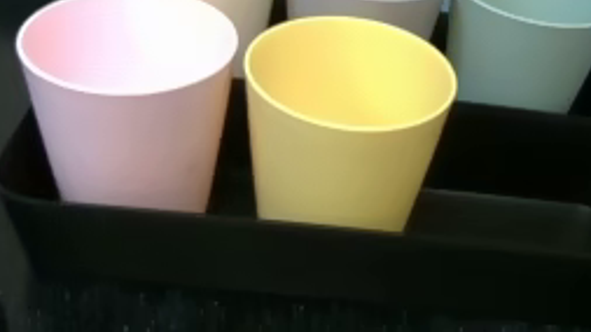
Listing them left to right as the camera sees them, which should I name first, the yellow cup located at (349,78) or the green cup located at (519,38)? The yellow cup
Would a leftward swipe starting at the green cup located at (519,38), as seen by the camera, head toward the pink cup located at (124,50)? Yes
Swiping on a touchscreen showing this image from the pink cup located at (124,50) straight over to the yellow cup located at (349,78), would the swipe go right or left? Right
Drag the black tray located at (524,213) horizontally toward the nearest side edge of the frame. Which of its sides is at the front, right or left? Right
